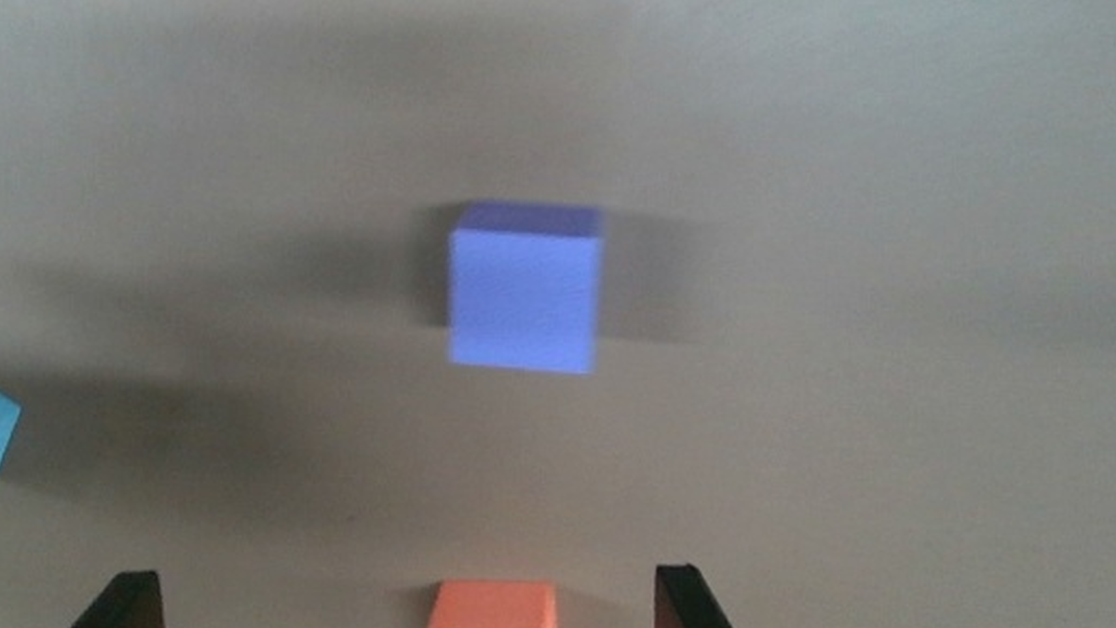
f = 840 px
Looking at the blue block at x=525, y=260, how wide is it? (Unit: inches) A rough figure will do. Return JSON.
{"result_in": 2}
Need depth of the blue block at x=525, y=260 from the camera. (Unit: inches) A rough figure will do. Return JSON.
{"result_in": 13}
